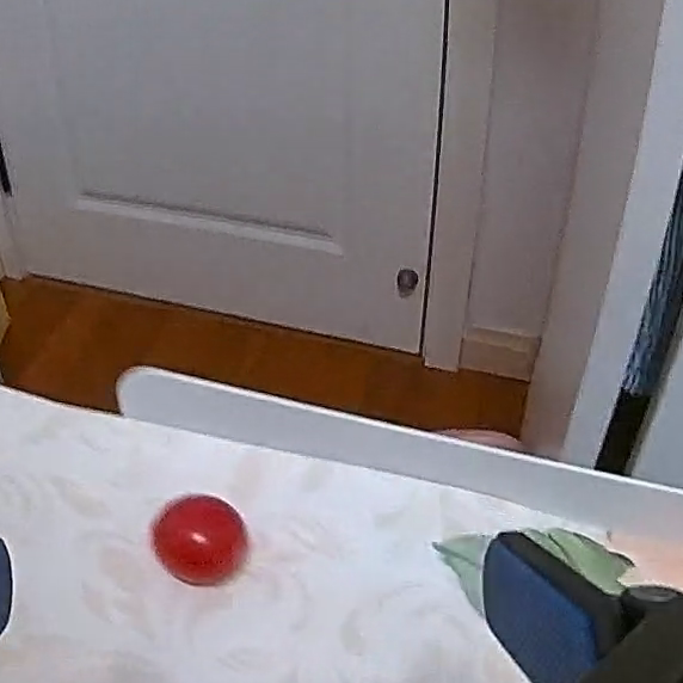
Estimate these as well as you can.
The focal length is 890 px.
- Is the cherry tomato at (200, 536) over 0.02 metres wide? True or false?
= true
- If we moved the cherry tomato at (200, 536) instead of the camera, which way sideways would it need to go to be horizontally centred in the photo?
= right
